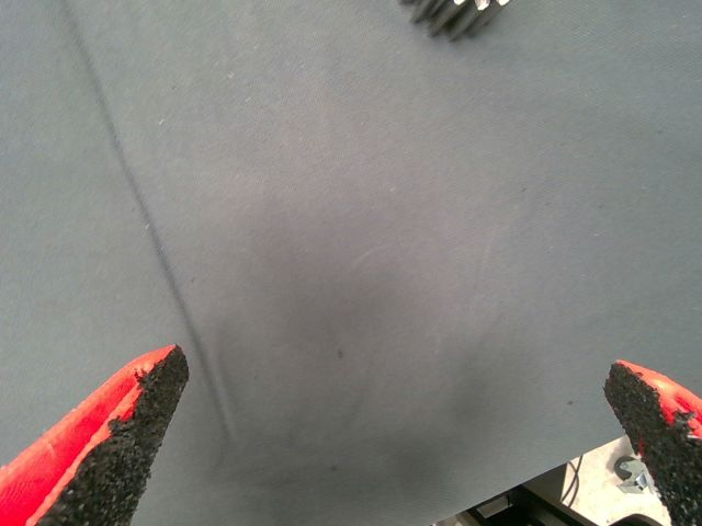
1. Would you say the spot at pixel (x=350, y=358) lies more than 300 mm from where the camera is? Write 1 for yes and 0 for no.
0
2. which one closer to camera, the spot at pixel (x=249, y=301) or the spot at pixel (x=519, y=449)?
the spot at pixel (x=249, y=301)
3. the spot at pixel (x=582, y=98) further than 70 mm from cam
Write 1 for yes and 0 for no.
1
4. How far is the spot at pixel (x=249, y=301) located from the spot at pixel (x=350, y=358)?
44 mm
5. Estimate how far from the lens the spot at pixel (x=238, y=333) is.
154 mm
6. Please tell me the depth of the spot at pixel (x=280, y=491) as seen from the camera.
162 mm
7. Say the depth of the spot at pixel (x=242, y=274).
153 mm
